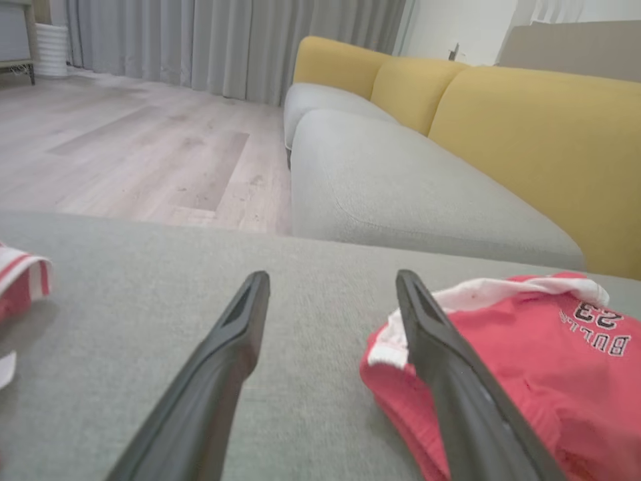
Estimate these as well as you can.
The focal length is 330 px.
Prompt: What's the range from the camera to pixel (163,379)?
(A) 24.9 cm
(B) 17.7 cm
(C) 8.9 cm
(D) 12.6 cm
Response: (B)

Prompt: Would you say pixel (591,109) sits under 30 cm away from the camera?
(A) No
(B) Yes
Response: (A)

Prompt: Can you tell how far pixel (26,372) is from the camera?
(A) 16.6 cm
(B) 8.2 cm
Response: (A)

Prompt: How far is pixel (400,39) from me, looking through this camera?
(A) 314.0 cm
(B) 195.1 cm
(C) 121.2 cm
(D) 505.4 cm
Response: (A)

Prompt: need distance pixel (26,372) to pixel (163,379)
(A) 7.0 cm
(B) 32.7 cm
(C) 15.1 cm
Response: (A)

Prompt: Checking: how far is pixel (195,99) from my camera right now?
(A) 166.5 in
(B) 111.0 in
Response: (B)

